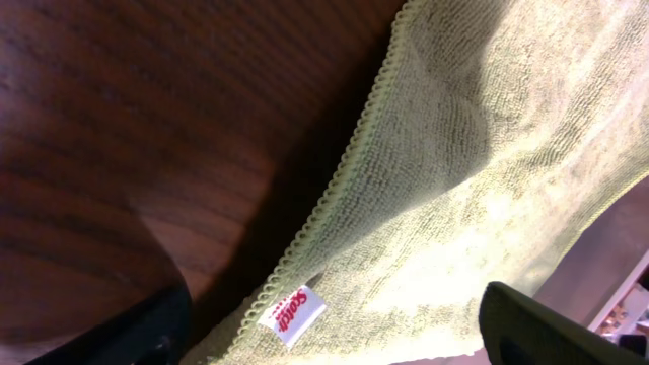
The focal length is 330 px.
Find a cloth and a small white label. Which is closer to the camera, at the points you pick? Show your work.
Cloth: at (497, 150), depth ≈ 15.5 cm
Small white label: at (289, 317), depth ≈ 11.2 cm
Compare the depths: 11.2 < 15.5
Closer: small white label
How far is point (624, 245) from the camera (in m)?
0.607
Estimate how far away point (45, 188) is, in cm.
6.6
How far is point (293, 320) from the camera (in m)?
0.112
